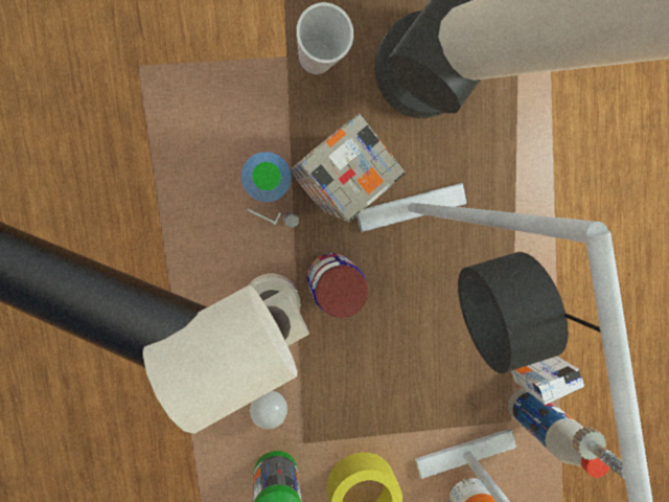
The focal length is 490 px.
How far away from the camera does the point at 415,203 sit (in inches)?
26.42

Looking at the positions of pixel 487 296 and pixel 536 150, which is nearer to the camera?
pixel 487 296

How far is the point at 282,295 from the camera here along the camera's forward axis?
1.827 ft

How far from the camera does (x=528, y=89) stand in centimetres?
71.1

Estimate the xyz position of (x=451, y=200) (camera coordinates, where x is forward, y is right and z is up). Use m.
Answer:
(0.701, 0.168, 0.073)

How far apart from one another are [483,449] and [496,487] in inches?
3.87

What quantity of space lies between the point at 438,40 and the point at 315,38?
19.2 centimetres

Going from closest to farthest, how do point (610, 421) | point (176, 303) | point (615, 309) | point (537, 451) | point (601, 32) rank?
point (176, 303) < point (615, 309) < point (601, 32) < point (537, 451) < point (610, 421)

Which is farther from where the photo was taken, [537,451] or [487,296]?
[537,451]

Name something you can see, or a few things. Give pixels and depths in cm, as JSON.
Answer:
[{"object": "bottle", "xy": [552, 430], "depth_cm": 66.0}, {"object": "ball", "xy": [269, 410], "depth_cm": 66.6}, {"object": "jar", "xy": [337, 286], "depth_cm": 59.7}]

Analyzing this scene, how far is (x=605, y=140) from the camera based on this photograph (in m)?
1.469

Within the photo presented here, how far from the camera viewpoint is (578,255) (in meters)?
1.505

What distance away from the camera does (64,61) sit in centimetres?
123.2

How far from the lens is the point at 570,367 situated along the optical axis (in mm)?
695

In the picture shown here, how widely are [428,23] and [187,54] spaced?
3.018ft

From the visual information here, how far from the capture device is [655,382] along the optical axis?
160.4 cm

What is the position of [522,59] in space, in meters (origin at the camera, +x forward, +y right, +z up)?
(0.427, 0.164, 0.168)

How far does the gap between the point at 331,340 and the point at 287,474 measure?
19.2 cm
